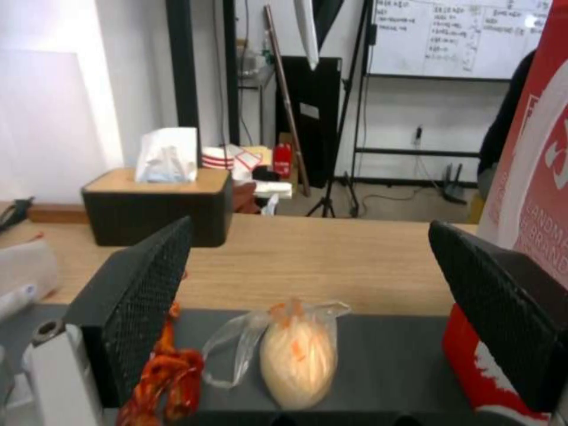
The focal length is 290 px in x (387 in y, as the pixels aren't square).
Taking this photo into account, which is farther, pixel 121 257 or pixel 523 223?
pixel 523 223

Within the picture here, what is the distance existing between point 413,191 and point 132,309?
2620mm

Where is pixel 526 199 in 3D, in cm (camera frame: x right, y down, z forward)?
(18.2, -0.7, 21.6)

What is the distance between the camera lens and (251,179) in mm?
991

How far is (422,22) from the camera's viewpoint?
1829 millimetres

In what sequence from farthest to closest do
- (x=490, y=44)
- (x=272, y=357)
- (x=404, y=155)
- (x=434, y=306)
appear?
(x=404, y=155) > (x=490, y=44) > (x=434, y=306) > (x=272, y=357)

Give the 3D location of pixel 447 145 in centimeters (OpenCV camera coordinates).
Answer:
(130.7, -40.1, 231.3)

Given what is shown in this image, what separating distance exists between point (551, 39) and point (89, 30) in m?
0.589

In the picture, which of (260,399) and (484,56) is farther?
(484,56)

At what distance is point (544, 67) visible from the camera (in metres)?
0.212

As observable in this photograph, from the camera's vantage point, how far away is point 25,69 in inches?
17.61

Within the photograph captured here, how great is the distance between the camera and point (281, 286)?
0.425 metres

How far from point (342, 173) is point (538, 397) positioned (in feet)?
7.912

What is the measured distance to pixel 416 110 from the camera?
87.43 inches

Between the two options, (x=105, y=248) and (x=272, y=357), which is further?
(x=105, y=248)

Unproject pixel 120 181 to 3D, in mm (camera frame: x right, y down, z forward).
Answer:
(-280, -39, 487)

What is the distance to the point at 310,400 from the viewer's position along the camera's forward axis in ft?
0.898

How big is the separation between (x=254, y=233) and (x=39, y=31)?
1.413 feet

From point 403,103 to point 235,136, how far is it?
1.540 m

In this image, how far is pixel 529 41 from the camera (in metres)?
1.843

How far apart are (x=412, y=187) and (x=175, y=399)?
2.547 m

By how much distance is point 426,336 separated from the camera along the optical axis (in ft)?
1.191

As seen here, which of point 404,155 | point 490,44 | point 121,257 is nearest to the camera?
point 121,257
